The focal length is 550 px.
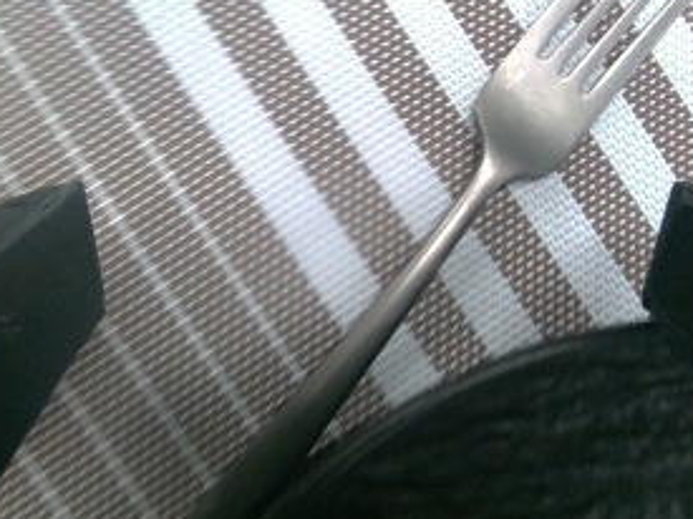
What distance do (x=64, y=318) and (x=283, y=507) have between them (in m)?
0.04

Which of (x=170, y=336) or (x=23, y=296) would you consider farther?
(x=170, y=336)

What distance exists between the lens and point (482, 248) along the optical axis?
113 mm

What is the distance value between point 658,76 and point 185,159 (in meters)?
0.10

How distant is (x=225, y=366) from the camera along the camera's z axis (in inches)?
4.16

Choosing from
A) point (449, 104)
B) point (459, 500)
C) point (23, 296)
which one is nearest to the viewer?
point (23, 296)

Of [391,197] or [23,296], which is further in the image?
[391,197]

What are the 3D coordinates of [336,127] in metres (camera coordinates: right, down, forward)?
(-0.002, -0.027, 0.111)

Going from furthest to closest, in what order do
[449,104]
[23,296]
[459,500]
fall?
[449,104] → [459,500] → [23,296]

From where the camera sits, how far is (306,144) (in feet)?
0.36

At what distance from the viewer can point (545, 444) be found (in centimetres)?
9.4

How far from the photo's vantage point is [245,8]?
0.11m

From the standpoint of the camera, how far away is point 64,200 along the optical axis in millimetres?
75

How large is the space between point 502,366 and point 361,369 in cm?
3.0

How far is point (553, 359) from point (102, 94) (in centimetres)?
9.6

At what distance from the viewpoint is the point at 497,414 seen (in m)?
0.09

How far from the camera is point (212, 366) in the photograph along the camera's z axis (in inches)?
4.15

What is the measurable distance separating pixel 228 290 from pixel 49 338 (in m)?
0.04

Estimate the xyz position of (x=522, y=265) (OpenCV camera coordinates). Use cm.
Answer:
(3.6, 0.1, 11.4)

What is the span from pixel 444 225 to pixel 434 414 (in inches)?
1.56

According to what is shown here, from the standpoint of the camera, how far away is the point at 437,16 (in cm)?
11.5

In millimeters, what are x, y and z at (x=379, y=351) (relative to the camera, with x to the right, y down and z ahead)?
(6, 18, 108)
